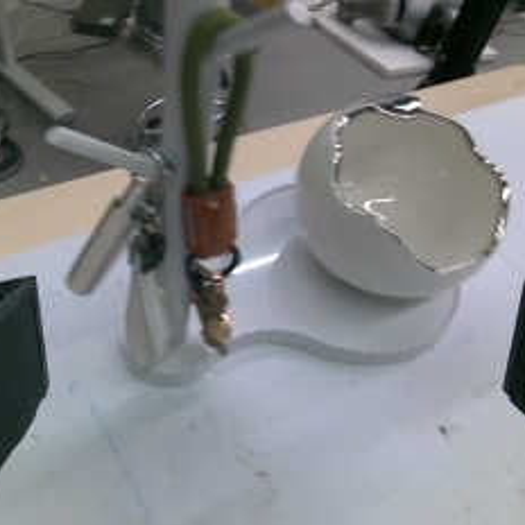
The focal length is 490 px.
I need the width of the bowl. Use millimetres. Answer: 122
